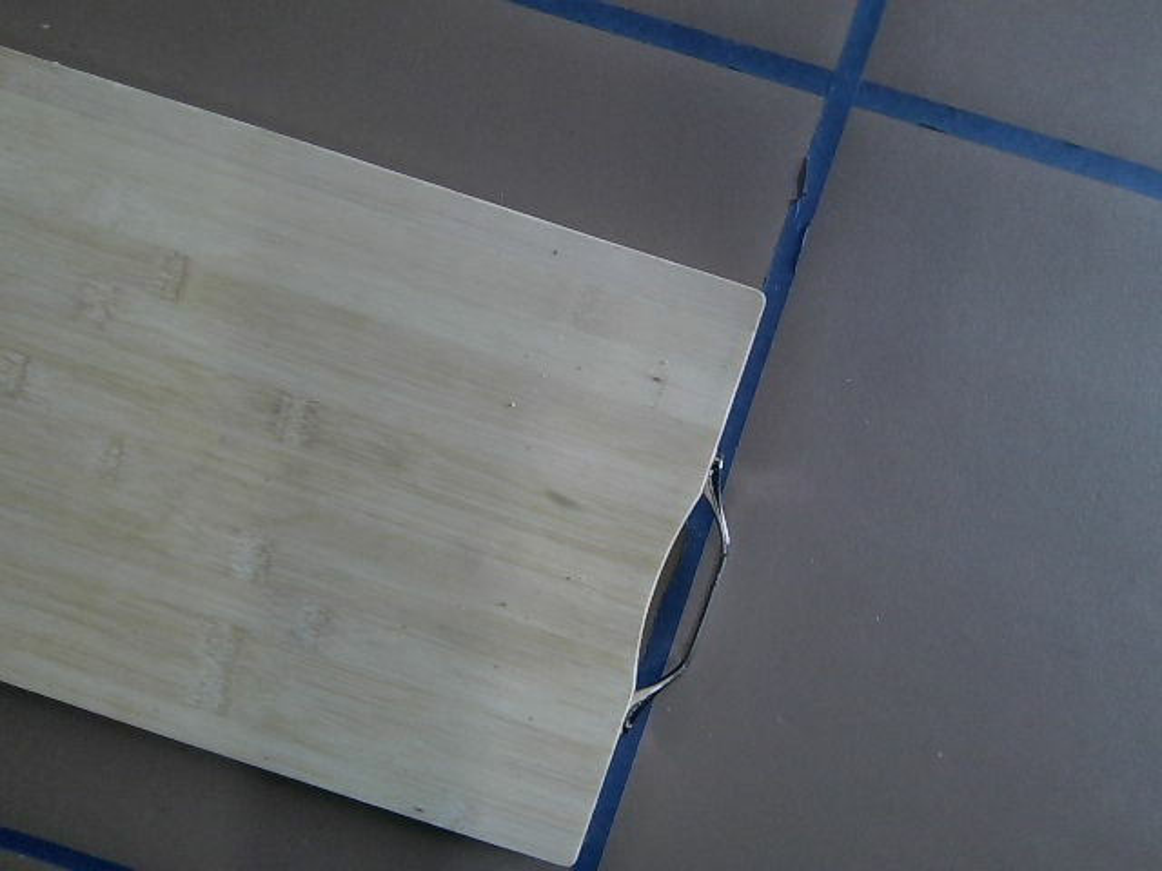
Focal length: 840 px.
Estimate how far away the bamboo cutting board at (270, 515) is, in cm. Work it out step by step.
Real span ~ 24.0 cm
Opposite edges: (196, 744), (383, 171)
Span in pixels = sqrt((383 - 196)**2 + (744 - 171)**2) = 603 px
Distance = focal length * real span / span in pixels = 840 * 24.0 / 603 = 33.4 cm
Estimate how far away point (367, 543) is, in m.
0.330
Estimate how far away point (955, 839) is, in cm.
34.3
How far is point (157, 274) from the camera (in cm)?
32.6
